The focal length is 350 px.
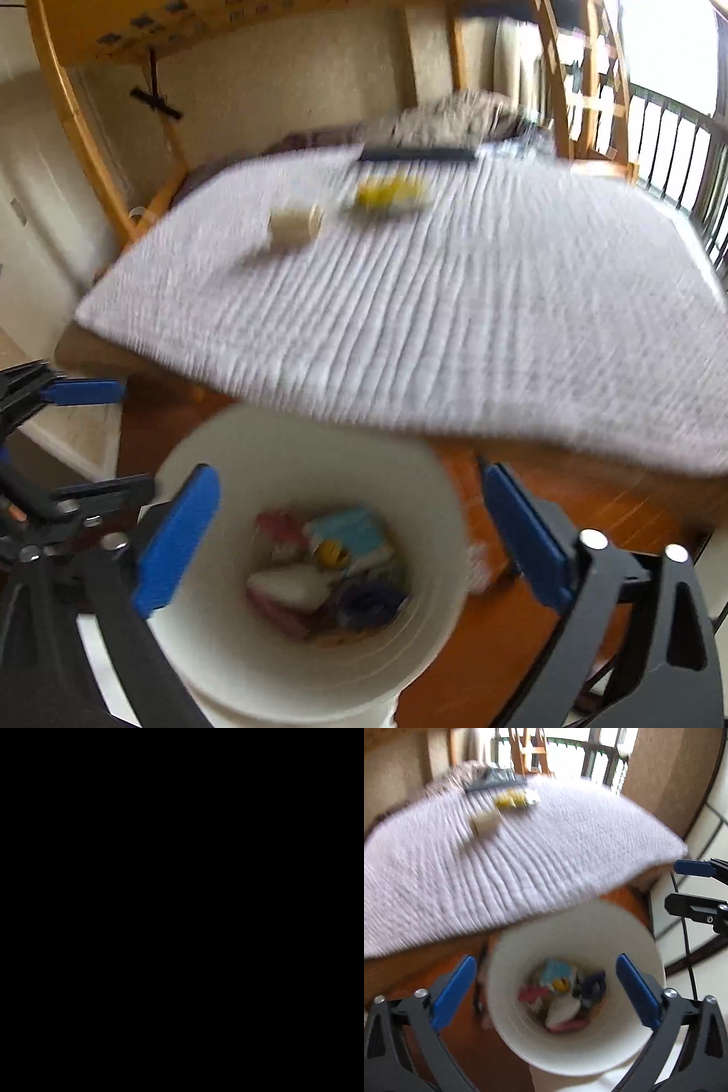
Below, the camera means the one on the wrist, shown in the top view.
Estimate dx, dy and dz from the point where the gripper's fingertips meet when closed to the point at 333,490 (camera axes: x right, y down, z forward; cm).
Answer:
(-3.5, 11.4, 27.8)

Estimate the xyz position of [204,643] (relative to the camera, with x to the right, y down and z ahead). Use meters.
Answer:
(-0.137, 0.243, 0.202)

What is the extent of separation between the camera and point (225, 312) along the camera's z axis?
0.816 feet

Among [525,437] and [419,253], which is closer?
[525,437]

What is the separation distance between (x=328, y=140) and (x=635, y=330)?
1852 millimetres

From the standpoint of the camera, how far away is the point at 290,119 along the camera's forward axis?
190.2cm

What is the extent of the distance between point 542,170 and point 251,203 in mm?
375

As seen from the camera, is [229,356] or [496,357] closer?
[496,357]

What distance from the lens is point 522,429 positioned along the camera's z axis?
0.156m

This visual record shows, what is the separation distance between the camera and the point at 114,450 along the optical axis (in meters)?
1.154

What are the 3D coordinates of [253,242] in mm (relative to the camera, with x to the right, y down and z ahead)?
(-106, -118, 311)

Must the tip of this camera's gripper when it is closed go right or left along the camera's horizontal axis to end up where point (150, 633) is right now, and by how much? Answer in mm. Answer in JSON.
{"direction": "left", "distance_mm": 38}

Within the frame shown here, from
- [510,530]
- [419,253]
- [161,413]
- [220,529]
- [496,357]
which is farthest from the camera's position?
[161,413]

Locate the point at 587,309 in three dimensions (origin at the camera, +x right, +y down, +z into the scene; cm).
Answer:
(15.0, -3.8, 19.6)

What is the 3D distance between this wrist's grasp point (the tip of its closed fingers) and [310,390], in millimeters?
73

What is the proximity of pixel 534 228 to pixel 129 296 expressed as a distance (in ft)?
1.328

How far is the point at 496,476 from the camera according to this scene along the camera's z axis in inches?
3.95

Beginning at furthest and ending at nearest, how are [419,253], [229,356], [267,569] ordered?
[267,569] > [419,253] > [229,356]

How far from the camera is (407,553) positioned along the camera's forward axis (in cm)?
37.4

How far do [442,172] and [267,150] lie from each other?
1.695 m

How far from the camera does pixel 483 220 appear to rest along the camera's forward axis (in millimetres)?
277

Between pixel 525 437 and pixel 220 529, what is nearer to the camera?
pixel 525 437

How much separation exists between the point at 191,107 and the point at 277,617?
255.3cm

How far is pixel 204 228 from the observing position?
0.364 meters

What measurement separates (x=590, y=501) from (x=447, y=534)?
36.09 inches

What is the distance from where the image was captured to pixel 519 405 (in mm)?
163

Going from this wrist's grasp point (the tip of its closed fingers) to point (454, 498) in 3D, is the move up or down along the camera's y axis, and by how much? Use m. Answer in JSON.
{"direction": "down", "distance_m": 0.052}
